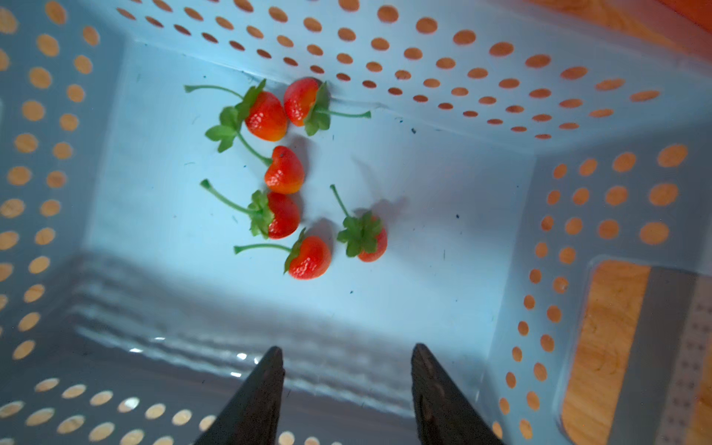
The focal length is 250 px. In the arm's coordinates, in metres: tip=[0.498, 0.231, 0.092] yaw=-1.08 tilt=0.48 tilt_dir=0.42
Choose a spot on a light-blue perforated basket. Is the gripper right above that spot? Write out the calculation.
Light-blue perforated basket: pixel (384, 50)
Going straight down, the gripper lands at: (347, 303)
Gap right in the image ~ 0.015 m
Gap up in the image ~ 0.121 m
Image right, in the arm's axes = (cos(yaw), sin(yaw)) = (cos(-1.08), sin(-1.08)) = (0.471, -0.882)
Image up, in the arm's axes = (-sin(yaw), cos(yaw)) = (0.882, 0.471)
Move = gap right * image right + gap up * image up = 0.015 * (0.471, -0.882) + 0.121 * (0.882, 0.471) = (0.114, 0.044) m
Target = tip + move = (0.498, 0.231) + (0.114, 0.044) = (0.612, 0.275) m
Length of the move = sqrt(0.114**2 + 0.044**2) = 0.122 m
Lined up (within 0.02 m)? 0.122 >= 0.02, so no
